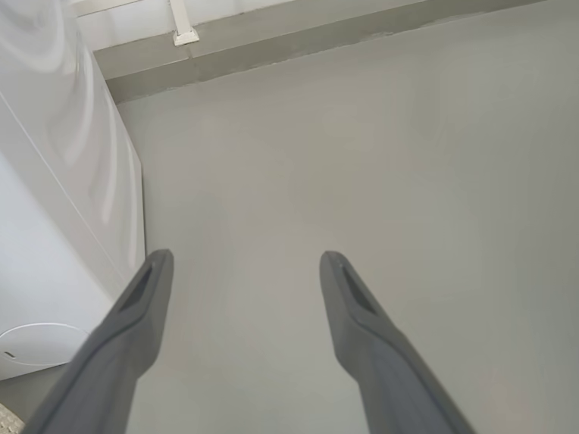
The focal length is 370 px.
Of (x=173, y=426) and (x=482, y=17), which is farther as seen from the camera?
(x=482, y=17)

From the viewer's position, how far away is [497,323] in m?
0.47

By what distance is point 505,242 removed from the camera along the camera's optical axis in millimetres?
543

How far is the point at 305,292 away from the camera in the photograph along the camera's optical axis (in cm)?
51.1

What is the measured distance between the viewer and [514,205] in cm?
58.6

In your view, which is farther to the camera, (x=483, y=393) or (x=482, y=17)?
(x=482, y=17)

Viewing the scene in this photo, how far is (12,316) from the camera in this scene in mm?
349

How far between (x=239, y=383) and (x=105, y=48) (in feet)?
3.17

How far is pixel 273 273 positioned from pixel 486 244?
28.8 centimetres

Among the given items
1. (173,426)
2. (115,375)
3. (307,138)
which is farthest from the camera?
(307,138)

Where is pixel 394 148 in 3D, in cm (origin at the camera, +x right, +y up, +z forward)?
(18.1, 11.9, 69.2)

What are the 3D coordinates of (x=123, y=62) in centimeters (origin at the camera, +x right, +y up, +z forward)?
(-42.4, 39.7, 90.3)

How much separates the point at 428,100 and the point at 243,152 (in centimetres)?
38.2

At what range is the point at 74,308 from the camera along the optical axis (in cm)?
36.9

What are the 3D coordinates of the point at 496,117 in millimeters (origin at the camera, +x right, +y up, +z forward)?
(368, 178, 723)

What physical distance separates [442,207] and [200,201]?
1.256 ft

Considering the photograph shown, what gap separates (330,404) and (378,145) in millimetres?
449

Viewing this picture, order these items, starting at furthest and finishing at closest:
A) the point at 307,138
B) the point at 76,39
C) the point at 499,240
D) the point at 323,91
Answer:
1. the point at 323,91
2. the point at 307,138
3. the point at 499,240
4. the point at 76,39

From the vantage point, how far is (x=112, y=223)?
43.0 centimetres

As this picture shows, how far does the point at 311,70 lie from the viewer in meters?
0.91

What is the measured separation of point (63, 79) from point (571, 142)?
0.76 meters

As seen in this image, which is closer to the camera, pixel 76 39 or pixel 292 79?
pixel 76 39

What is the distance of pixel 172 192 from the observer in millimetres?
666
